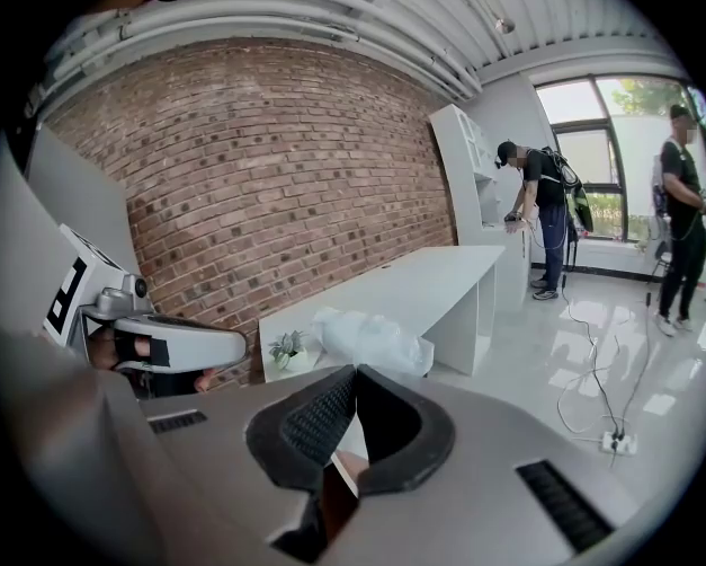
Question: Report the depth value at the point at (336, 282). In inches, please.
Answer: 37in

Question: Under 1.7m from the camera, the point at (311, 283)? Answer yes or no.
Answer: Yes

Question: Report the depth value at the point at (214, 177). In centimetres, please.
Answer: 55cm

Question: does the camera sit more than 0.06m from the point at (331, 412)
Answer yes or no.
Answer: Yes

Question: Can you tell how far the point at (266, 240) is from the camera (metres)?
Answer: 0.72m

